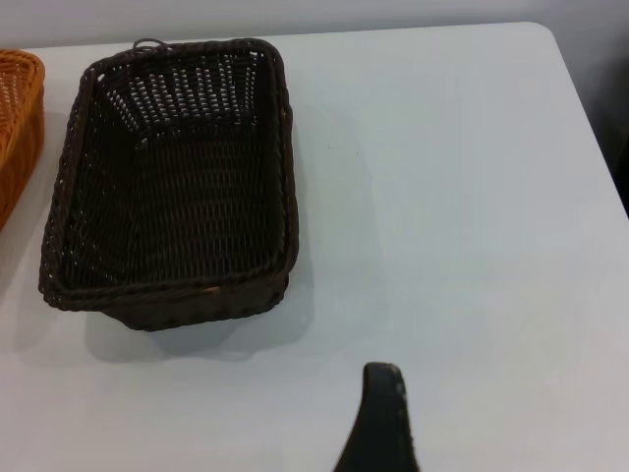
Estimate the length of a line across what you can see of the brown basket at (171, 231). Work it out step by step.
Real size ≈ 19.8 cm
Edge pixels: (54, 190), (293, 181)
Size in pixels = √((293 - 54)² + (190 - 181)²) = 239 px
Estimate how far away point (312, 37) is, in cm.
72.4
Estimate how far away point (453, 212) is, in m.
0.58
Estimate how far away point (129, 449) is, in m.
0.47
